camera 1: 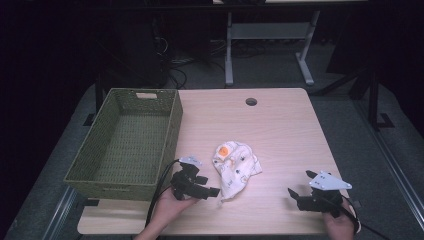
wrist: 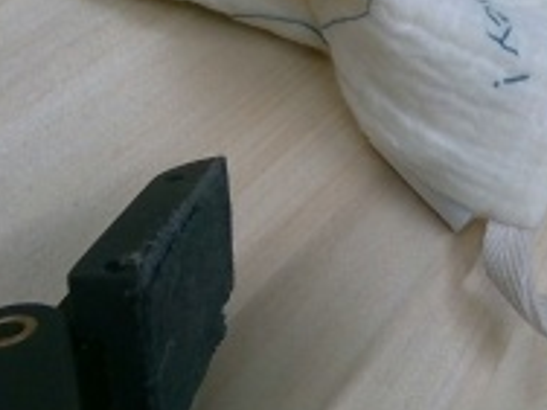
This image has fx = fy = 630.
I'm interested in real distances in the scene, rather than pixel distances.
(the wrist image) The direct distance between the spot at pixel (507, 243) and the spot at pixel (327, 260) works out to 43 mm.
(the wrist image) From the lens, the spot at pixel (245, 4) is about 139 mm away.
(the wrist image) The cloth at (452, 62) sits 122 mm from the camera.
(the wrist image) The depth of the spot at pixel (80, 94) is 135 mm.
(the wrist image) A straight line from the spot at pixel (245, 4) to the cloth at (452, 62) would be 48 mm long.
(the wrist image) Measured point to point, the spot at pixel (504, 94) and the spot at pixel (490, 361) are 62 mm apart.
